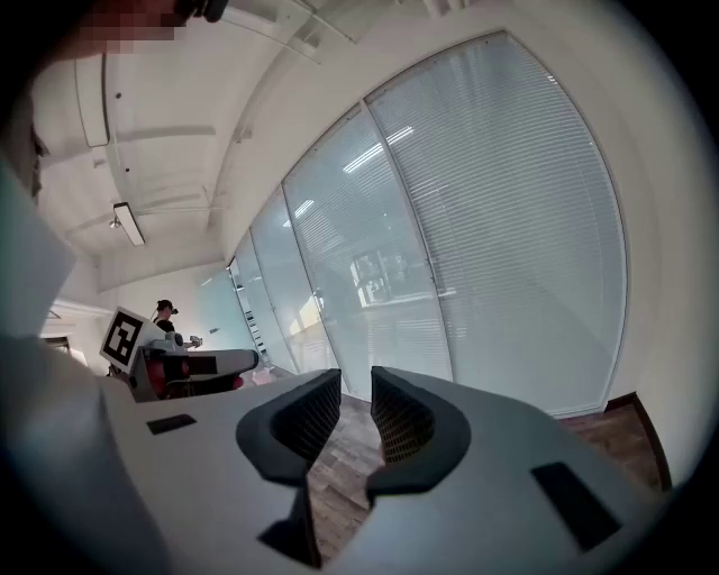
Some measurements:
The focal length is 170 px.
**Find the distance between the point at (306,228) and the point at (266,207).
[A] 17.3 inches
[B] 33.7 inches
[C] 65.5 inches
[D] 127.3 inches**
B

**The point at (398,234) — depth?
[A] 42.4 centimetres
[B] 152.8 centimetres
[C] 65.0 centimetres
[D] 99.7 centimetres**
D

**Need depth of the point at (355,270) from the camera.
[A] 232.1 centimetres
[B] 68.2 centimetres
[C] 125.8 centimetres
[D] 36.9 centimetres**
C

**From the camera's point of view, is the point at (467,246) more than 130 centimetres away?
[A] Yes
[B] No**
B

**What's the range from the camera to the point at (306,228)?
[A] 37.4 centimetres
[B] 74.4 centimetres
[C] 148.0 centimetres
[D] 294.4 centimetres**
C

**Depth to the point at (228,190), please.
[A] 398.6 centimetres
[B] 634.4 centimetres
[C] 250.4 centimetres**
C

